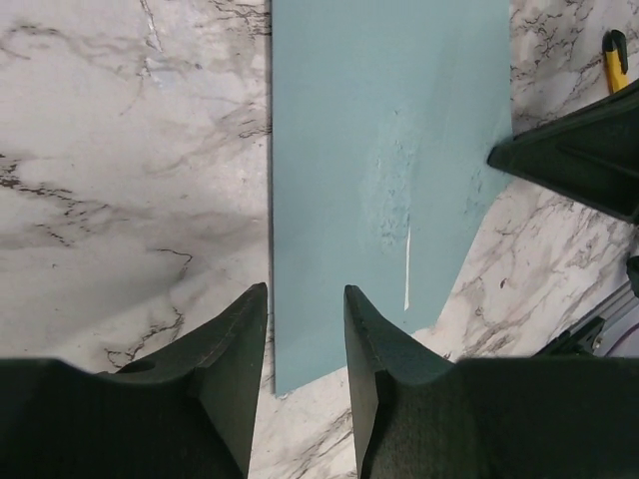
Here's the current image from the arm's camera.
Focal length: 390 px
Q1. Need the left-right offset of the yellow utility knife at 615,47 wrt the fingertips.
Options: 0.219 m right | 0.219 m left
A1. 0.219 m right

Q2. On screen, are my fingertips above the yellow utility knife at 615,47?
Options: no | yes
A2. no

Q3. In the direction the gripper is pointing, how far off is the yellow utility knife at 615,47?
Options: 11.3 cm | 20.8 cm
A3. 20.8 cm

